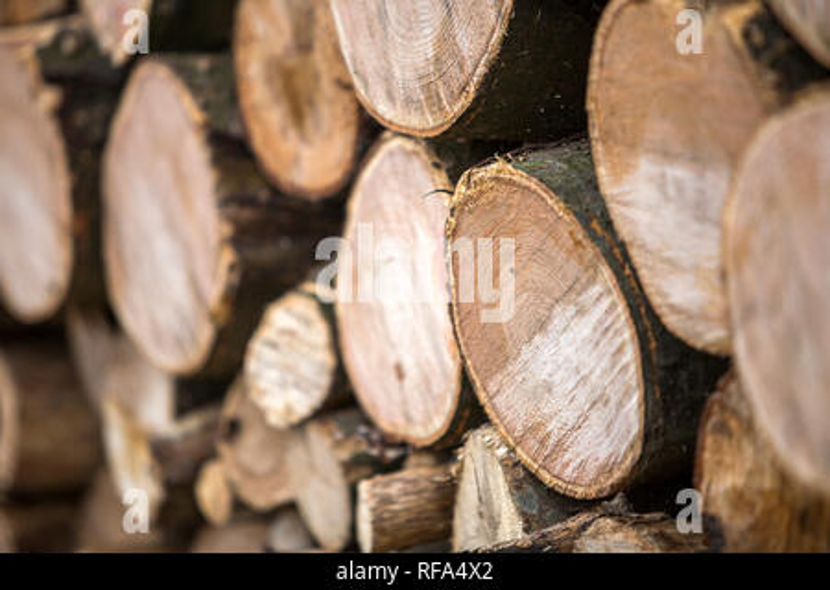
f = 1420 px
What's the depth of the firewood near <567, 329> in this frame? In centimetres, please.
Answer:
It's roughly 84.8 cm from the lens.
